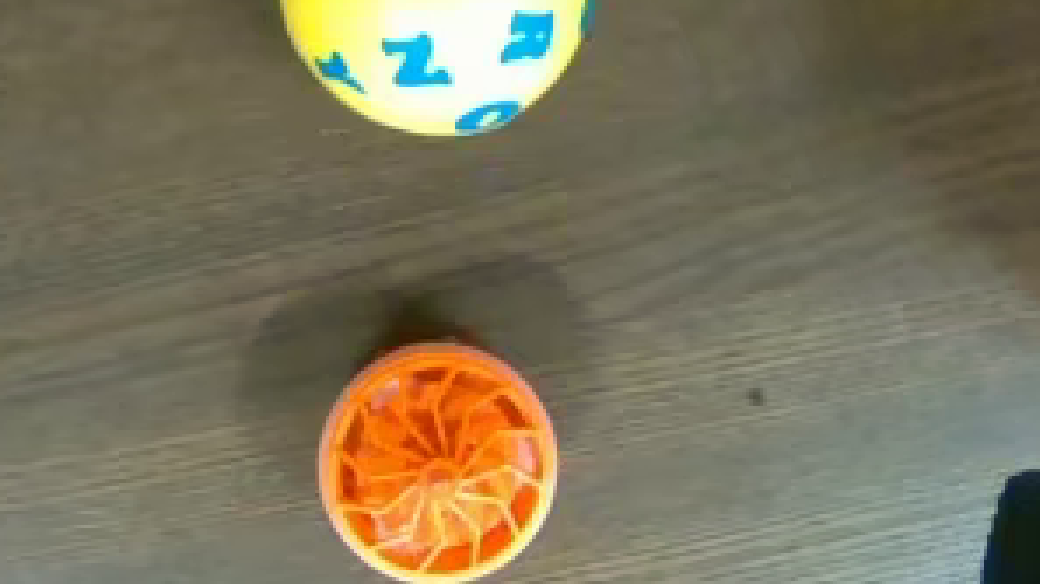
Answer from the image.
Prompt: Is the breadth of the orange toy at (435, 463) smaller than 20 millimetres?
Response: Nope.

